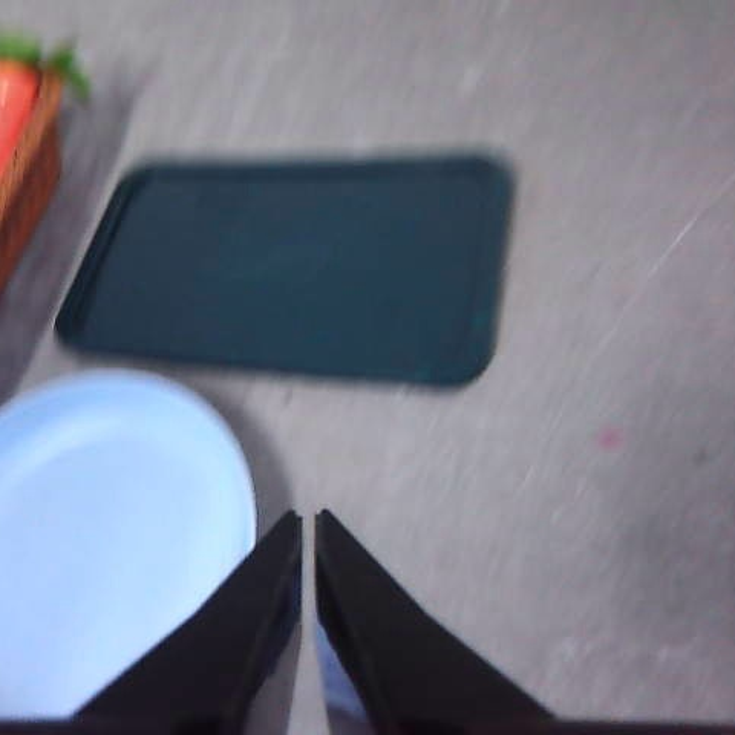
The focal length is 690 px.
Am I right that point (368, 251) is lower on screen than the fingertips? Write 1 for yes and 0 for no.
0
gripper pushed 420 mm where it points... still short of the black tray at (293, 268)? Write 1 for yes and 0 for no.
0
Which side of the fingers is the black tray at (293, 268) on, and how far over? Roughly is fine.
left 7 mm
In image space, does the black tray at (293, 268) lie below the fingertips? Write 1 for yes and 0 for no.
0
